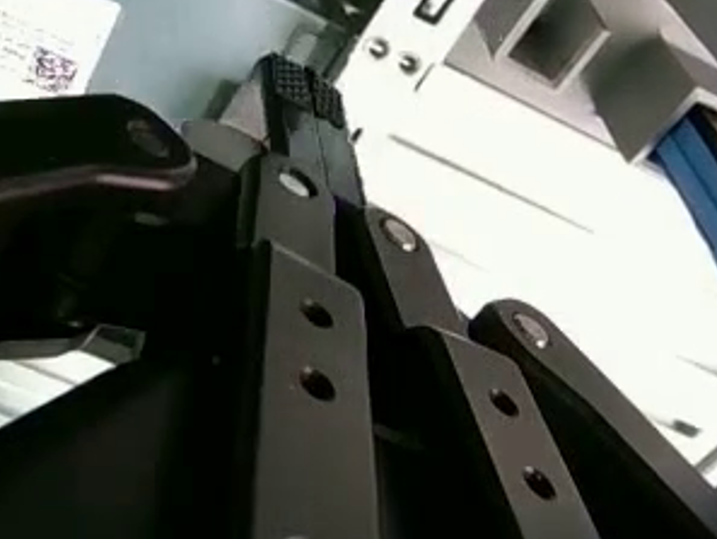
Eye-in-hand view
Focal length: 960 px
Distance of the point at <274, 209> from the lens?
Approximately 0.116 meters.

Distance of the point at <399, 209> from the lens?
Approximately 0.427 meters.

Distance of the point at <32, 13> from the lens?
Approximately 0.194 meters.

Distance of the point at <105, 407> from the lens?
Approximately 0.081 meters.

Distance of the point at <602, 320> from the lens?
Approximately 0.476 meters.

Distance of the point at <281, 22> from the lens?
Approximately 0.200 meters.

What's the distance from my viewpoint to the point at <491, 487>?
Approximately 0.087 meters.

